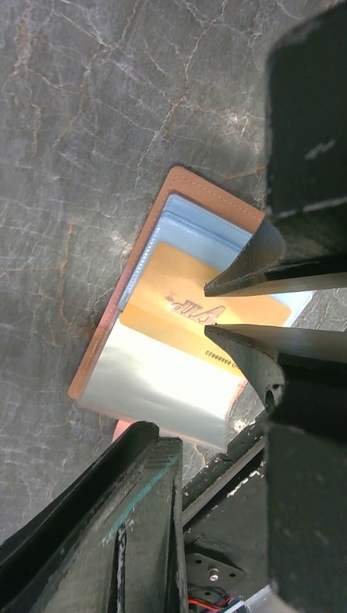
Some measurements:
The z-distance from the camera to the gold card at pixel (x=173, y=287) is 17.1cm.
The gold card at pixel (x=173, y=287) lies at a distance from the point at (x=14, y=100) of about 11.7cm.
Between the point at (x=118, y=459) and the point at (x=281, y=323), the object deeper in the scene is the point at (x=281, y=323).
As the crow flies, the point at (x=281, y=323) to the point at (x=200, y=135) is 10.9cm.
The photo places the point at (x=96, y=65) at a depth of 14.0cm.
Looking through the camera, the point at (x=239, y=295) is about 13.4cm away.
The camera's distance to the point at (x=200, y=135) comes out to 15.1cm.
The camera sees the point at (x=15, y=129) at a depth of 15.0cm.
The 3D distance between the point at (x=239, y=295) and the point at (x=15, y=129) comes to 13.4cm.
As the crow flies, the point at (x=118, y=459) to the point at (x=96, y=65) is 17.7cm.
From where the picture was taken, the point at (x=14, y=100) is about 14.5cm away.
